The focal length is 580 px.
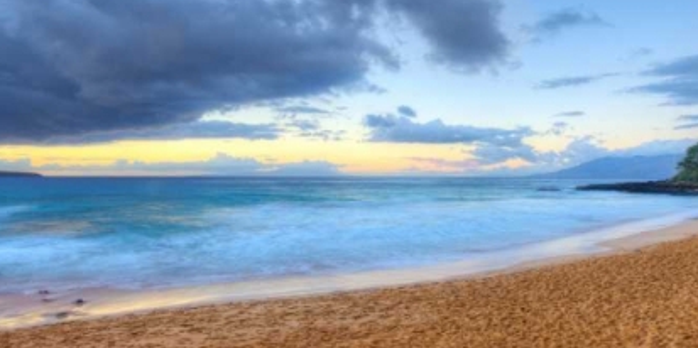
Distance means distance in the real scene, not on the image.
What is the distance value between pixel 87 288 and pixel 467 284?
10107mm

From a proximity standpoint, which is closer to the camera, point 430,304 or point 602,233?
point 430,304

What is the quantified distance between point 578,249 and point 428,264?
237 inches

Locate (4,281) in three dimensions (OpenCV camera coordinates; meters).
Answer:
(-10.20, 3.16, 17.70)

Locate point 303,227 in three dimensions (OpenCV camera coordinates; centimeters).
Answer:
(-255, 299, 3331)

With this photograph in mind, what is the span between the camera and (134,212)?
46437 millimetres

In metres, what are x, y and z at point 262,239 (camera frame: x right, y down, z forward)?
(-3.99, 3.01, 27.46)

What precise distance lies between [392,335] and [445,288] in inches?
180

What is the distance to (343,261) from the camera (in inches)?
783

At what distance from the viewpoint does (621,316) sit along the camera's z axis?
9.46 m

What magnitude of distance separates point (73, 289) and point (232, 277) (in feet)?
13.5

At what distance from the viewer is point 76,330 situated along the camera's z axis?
1044cm

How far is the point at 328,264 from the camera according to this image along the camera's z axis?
19.2 m

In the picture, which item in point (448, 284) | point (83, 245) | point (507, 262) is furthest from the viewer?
point (83, 245)

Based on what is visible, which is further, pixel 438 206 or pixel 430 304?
pixel 438 206

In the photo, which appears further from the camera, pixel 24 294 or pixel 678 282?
pixel 24 294

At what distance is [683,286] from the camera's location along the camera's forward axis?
11848 mm

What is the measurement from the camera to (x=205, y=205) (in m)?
55.1

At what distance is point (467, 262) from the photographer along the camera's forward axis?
18.6 metres

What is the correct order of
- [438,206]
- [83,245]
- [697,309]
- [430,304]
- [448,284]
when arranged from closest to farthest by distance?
[697,309] → [430,304] → [448,284] → [83,245] → [438,206]

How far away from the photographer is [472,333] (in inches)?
349

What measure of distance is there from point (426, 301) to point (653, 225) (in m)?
22.4

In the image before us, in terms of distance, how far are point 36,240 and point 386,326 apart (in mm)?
24532
